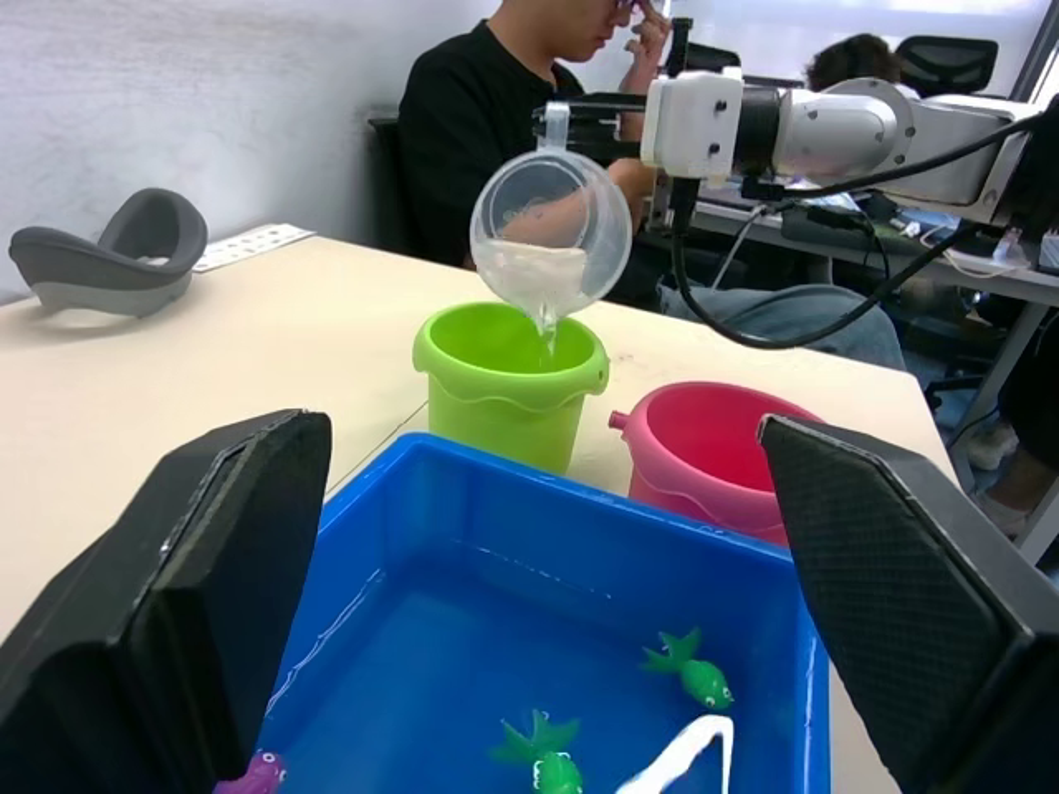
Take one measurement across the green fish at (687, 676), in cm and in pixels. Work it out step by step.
True span ≈ 3.4 cm
Opposite edges: (664, 634), (702, 704)
Span in pixels = √((702 − 664)² + (704 − 634)²) = 80 px
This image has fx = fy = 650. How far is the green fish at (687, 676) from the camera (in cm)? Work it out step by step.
Depth = focal length × true span ÷ span in pixels = 650 × 3.4 ÷ 80 = 27.6 cm
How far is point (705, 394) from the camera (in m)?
0.382
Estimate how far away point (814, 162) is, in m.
0.352
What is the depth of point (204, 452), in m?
0.074
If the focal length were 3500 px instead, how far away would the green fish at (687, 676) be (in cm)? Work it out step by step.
Depth = focal length × true span ÷ span in pixels = 3500 × 3.4 ÷ 80 = 148.8 cm
